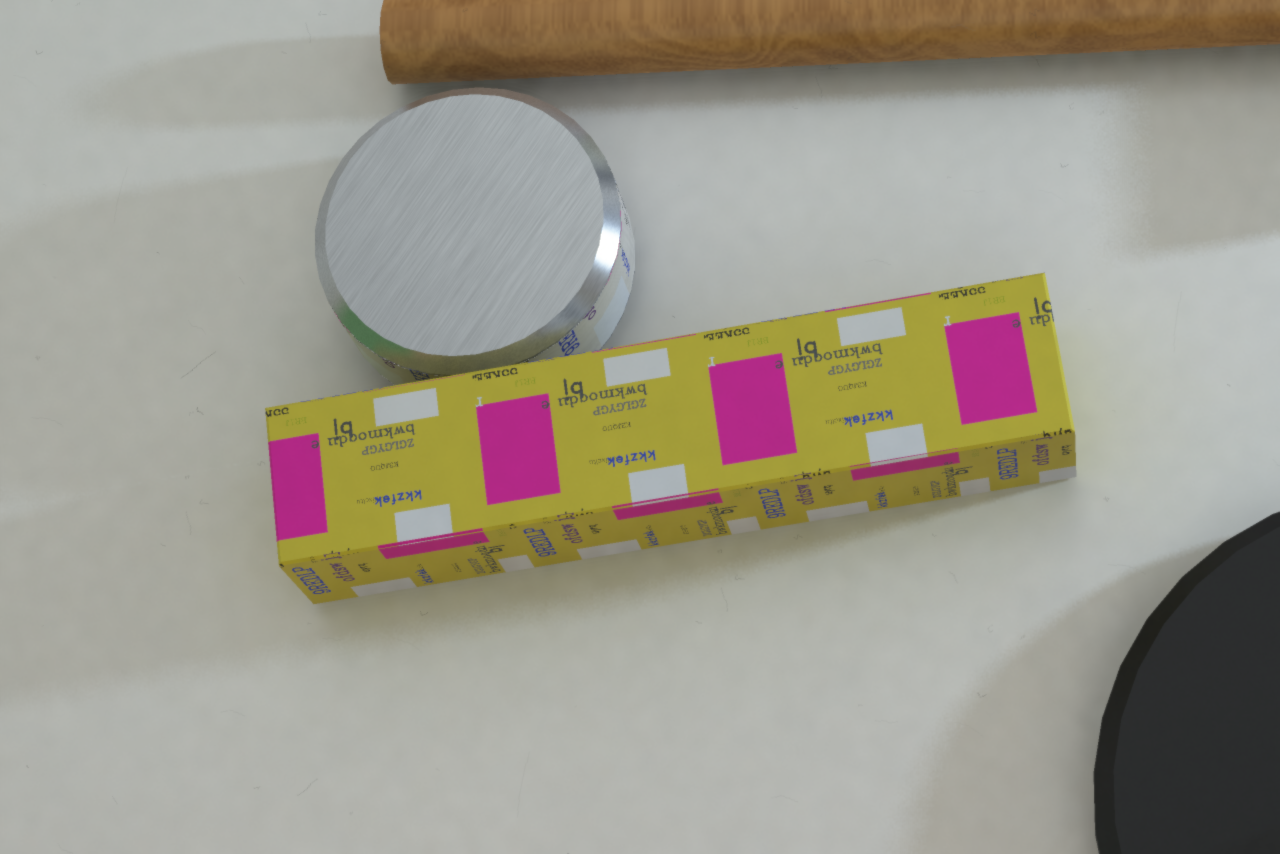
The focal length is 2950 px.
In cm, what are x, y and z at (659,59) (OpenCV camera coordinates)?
(0.5, -10.3, 82.9)

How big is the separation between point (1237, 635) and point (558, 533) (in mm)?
177

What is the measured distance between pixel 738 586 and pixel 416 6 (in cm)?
19.0

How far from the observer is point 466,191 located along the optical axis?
0.803 m

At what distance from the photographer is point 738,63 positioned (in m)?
0.828

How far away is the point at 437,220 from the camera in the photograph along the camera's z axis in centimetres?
80.2

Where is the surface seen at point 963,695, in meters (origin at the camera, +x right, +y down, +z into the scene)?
(0.085, 0.070, 0.773)

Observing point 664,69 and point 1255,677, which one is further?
point 664,69

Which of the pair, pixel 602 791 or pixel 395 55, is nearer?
pixel 602 791

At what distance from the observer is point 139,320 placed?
844mm

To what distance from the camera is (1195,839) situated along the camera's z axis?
734mm

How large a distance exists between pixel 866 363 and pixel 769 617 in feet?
0.244

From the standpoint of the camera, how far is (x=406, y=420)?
780 mm

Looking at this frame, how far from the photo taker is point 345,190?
80.9 centimetres

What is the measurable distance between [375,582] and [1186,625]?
0.706ft

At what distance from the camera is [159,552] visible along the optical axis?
820 mm

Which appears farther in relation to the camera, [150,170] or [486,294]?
[150,170]

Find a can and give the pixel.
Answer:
[474,237]
